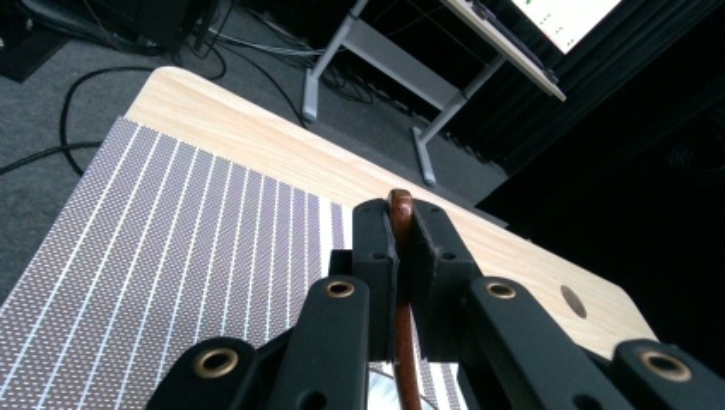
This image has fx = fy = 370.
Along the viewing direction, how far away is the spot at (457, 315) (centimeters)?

8.0 cm

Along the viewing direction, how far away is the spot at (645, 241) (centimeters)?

140.0 cm

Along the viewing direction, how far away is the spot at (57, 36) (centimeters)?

108.2 cm

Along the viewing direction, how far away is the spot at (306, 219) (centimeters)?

29.2 cm

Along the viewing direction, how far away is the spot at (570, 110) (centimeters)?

234.3 cm

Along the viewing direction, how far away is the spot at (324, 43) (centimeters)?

211.8 cm

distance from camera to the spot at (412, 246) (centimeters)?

9.6 cm

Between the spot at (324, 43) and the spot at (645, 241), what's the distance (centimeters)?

182.5 cm

